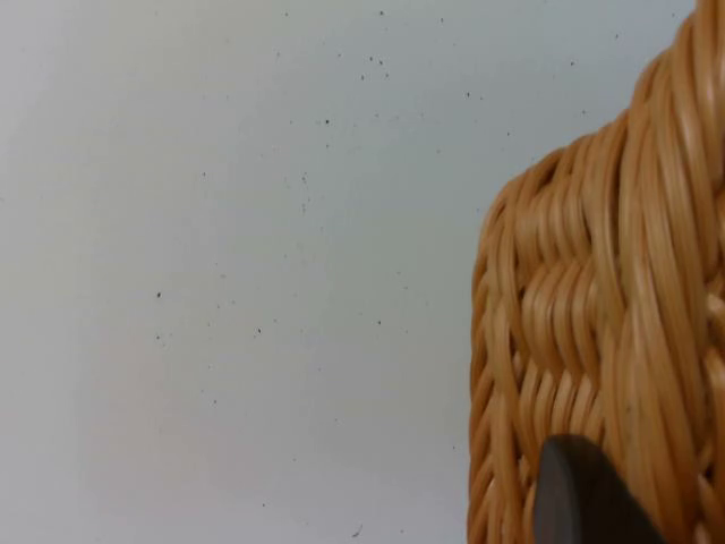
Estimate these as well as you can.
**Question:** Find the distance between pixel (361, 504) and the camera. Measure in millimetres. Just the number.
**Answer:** 280

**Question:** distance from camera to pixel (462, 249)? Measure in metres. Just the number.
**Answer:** 0.301

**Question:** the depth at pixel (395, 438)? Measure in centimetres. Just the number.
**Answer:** 28.6

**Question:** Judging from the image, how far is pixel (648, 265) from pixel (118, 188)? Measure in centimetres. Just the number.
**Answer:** 18.6

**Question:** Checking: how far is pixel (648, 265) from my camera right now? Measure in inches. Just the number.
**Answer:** 4.5

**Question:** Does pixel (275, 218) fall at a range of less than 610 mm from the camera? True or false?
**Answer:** true

